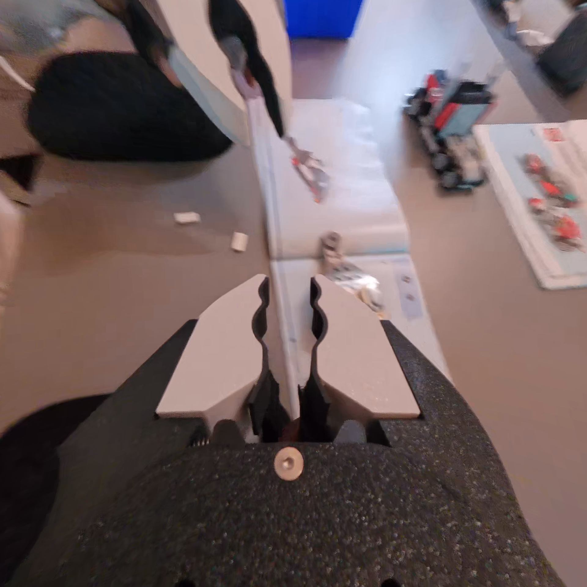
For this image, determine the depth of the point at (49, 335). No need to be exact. 0.18 metres
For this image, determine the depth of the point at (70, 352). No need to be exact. 0.17 metres
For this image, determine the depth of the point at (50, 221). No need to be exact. 0.20 metres
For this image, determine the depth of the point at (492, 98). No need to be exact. 0.23 metres
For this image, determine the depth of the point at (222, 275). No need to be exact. 0.20 metres
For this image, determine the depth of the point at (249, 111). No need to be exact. 0.26 metres
